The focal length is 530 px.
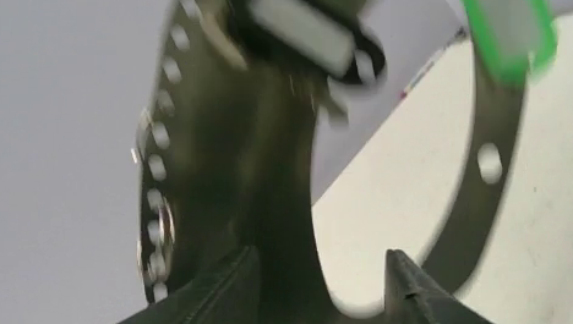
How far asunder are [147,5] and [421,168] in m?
0.410

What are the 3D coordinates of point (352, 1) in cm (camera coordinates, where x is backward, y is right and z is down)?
(-15.9, 2.0, -4.7)

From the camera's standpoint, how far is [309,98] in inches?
6.20

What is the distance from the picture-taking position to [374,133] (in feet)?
2.884

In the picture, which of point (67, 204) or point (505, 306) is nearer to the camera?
point (505, 306)

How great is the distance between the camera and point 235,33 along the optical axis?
0.150m

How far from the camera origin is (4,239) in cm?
65.4

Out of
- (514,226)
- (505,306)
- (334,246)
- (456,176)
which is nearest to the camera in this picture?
(505,306)

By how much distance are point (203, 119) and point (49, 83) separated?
58.4 centimetres

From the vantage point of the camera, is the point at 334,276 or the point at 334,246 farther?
the point at 334,246

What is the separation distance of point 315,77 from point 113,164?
598 millimetres

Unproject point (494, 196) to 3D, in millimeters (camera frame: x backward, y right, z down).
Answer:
(-179, 73, 12)

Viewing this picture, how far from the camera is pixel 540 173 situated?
18.92 inches

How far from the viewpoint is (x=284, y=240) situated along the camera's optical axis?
0.535 ft

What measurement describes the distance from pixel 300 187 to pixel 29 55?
596mm

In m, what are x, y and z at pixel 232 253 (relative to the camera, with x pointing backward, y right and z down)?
(-0.137, -0.014, 0.024)

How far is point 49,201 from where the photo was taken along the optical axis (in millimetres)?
673

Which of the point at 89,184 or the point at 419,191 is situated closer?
the point at 419,191

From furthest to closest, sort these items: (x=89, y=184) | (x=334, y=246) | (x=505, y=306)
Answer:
(x=89, y=184), (x=334, y=246), (x=505, y=306)

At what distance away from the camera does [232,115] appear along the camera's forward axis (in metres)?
0.154

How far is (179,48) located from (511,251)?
0.372 meters

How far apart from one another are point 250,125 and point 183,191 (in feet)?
0.088

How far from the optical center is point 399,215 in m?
0.597
